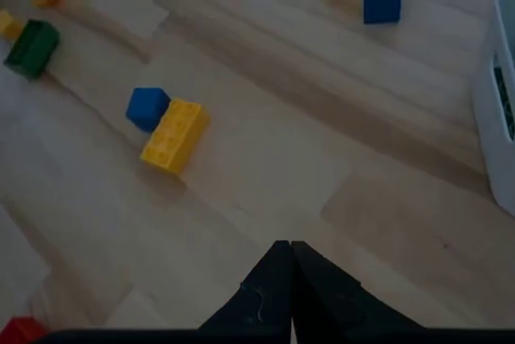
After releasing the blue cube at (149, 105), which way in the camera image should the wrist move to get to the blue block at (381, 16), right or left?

Right

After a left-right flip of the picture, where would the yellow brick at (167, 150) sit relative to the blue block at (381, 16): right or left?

Right

